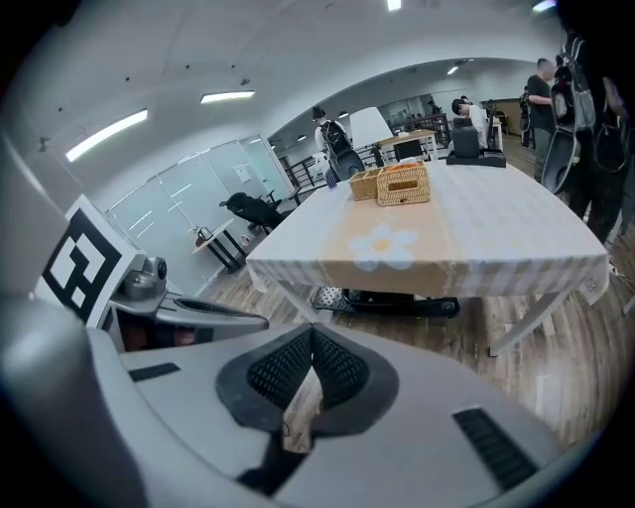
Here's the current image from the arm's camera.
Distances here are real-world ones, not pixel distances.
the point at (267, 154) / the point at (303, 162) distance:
115.3 centimeters
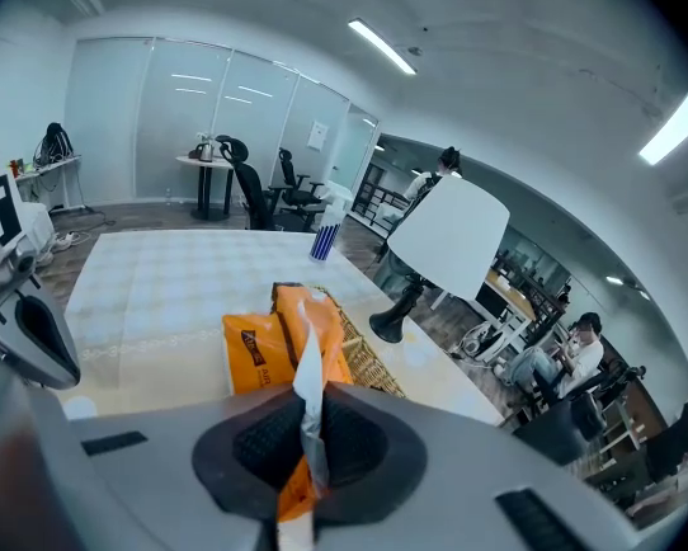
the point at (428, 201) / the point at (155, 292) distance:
55.9 centimeters
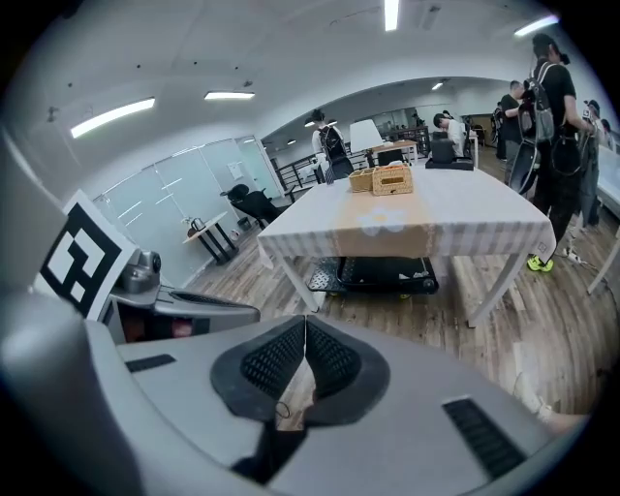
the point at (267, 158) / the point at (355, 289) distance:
488.5 centimeters
